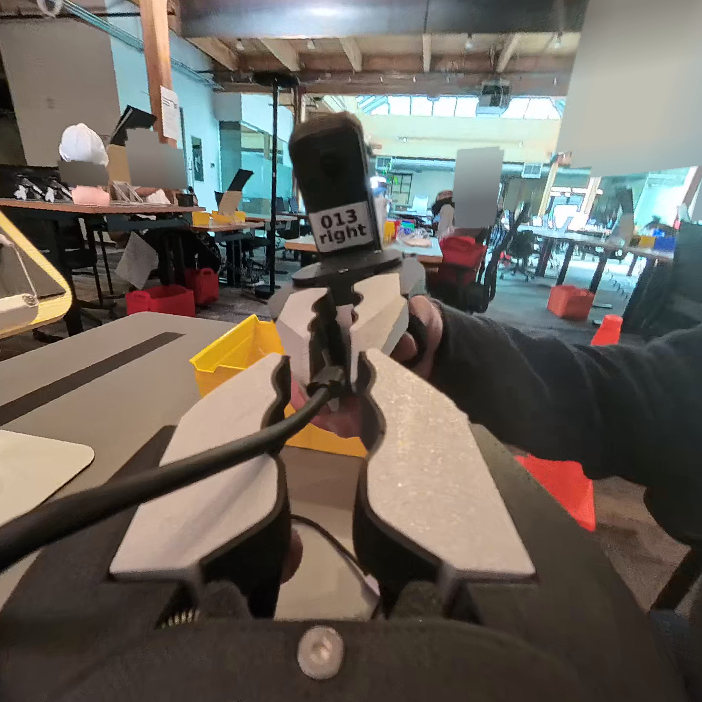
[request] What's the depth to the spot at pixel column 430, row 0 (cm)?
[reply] 370.9
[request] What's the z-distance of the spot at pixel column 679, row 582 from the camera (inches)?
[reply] 26.6
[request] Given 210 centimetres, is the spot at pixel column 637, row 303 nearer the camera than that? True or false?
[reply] false
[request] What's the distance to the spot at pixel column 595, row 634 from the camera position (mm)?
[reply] 53
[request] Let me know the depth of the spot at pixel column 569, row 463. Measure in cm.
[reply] 135.5
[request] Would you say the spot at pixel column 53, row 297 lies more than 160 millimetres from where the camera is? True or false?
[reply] true
